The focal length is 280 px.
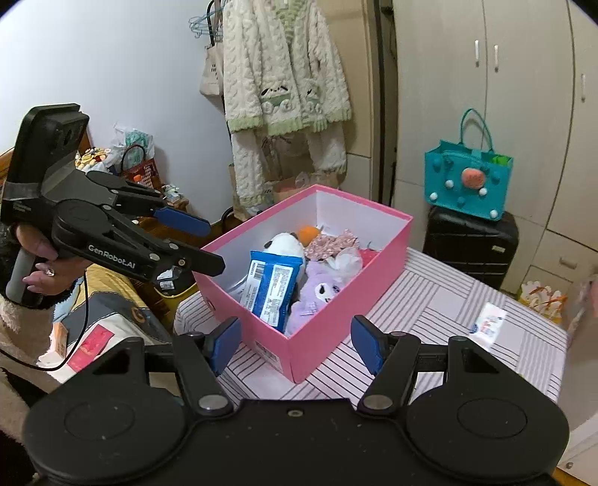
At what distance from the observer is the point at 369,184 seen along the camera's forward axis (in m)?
1.35

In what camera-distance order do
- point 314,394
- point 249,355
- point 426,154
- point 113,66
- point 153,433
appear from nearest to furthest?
point 153,433 → point 314,394 → point 249,355 → point 426,154 → point 113,66

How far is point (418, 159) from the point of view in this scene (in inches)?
39.52

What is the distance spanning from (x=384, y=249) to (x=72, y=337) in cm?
93.2

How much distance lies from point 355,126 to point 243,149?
0.57 meters

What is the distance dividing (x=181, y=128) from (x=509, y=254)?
5.380ft

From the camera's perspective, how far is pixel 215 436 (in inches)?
1.79

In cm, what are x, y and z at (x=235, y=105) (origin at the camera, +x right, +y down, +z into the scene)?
(-20.9, -54.6, 86.6)

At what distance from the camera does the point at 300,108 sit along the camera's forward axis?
98.6cm

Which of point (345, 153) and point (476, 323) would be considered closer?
point (476, 323)

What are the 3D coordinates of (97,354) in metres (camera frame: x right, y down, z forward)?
(-0.562, 0.270, 0.616)

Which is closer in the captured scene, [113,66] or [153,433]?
[153,433]

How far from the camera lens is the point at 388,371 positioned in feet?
0.23

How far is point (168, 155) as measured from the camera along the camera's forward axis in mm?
1343

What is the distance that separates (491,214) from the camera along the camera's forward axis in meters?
0.75

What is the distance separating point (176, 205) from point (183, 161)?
1.497 ft

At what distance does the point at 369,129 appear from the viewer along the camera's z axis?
1.18 m

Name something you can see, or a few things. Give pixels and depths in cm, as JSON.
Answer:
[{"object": "tissue pack", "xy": [486, 322], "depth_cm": 33.6}]
